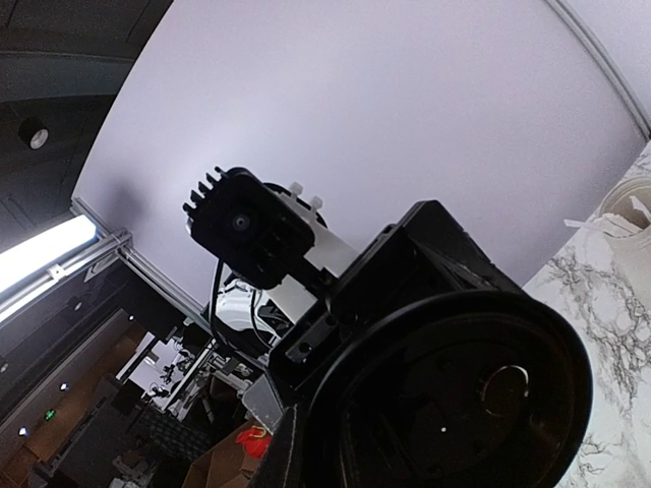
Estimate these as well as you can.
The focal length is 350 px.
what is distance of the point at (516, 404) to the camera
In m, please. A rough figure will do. 0.09 m
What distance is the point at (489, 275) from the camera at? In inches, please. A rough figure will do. 4 in
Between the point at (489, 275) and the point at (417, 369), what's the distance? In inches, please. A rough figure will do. 2 in
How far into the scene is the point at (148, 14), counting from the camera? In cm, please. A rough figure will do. 260 cm
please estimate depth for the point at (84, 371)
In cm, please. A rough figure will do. 473 cm
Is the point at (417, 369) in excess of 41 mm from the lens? Yes
